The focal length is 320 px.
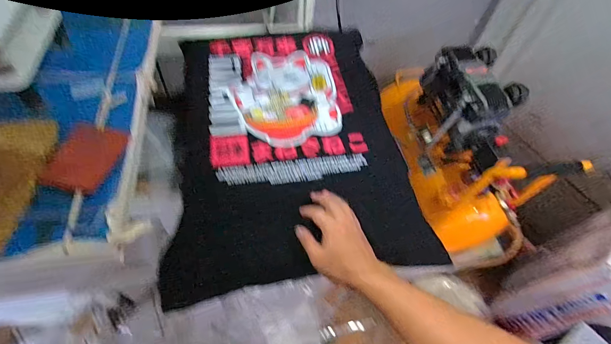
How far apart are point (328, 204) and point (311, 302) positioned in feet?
3.085

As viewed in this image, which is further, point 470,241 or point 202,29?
point 470,241

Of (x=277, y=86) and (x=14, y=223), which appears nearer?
(x=14, y=223)

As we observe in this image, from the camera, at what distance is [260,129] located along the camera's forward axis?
0.646m

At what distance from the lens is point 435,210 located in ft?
3.619

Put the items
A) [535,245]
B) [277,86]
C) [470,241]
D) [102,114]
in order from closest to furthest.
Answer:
[102,114], [277,86], [470,241], [535,245]

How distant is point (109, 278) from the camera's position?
127.2cm

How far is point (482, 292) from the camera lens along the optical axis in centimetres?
141.6

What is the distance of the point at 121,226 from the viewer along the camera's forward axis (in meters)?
0.402

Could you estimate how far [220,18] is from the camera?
1.182 metres

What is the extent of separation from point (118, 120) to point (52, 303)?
1.121 metres

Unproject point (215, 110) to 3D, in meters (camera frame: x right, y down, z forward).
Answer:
(-0.186, -0.127, 0.668)

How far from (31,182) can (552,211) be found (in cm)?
169.1

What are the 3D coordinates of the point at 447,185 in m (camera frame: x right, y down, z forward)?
(0.462, 0.044, 1.053)

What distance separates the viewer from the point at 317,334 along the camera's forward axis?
4.198ft

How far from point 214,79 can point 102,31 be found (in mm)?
222

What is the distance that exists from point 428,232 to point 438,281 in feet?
3.018

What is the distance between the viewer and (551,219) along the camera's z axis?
1.394m

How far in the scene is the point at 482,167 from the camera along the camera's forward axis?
957mm

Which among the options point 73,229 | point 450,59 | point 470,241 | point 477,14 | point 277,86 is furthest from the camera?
point 477,14

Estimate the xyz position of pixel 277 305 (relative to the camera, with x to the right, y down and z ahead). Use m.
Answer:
(-0.114, 0.534, 1.300)

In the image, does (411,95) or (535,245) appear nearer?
(411,95)

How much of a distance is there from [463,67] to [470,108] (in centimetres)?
13.2
